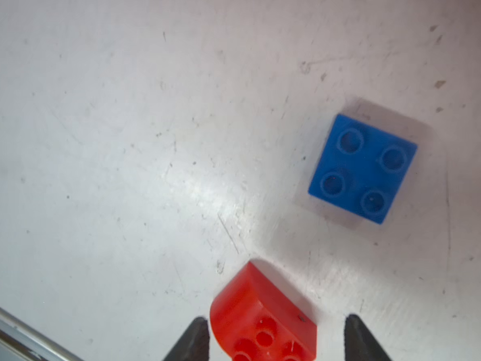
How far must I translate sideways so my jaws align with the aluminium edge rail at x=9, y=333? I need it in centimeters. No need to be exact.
18 cm to the left

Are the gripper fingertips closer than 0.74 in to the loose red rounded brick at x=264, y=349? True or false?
false

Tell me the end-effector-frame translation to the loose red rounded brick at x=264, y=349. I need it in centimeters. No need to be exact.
1 cm to the left, 4 cm down, 2 cm forward

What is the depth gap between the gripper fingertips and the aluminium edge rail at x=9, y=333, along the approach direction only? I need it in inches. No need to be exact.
2 in

